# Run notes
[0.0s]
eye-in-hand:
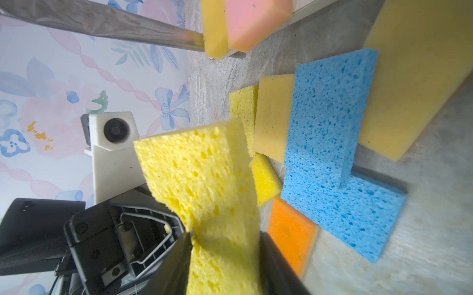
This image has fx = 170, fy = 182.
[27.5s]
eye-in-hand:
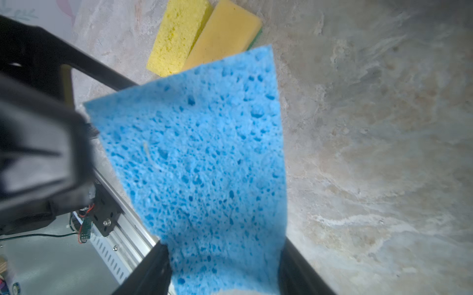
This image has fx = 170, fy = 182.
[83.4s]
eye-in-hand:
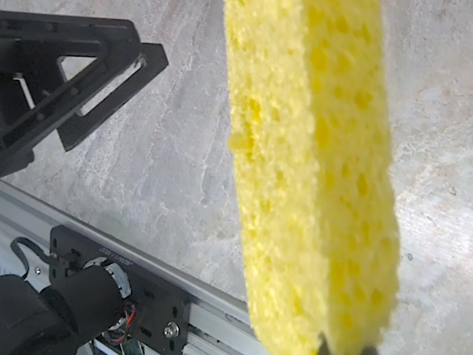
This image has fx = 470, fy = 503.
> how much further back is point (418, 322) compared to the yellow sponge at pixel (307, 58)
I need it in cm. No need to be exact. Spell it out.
twenty-eight centimetres
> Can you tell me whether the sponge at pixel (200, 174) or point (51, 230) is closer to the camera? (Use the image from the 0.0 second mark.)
the sponge at pixel (200, 174)
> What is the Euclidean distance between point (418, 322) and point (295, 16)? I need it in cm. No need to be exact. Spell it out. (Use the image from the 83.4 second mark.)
thirty-three centimetres
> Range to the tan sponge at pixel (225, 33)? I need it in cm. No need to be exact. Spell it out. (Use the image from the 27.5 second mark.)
twenty-two centimetres
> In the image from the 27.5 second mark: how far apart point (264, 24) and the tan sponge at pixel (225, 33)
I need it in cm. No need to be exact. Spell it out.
five centimetres
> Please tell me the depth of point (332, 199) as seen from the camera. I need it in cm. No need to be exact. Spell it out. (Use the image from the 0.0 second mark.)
nineteen centimetres
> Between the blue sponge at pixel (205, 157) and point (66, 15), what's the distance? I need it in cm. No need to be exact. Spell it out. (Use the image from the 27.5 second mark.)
sixty-one centimetres
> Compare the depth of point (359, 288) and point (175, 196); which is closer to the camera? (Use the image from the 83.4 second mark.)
point (359, 288)
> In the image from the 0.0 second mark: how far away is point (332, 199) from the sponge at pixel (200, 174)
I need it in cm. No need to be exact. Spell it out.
nineteen centimetres
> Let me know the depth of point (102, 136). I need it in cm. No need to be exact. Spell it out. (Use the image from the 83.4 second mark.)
fifty-three centimetres
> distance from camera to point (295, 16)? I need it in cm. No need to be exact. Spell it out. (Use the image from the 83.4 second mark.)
eight centimetres
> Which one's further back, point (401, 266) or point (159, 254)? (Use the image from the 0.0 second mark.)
point (401, 266)
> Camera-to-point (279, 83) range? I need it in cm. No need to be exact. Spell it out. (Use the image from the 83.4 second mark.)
nine centimetres
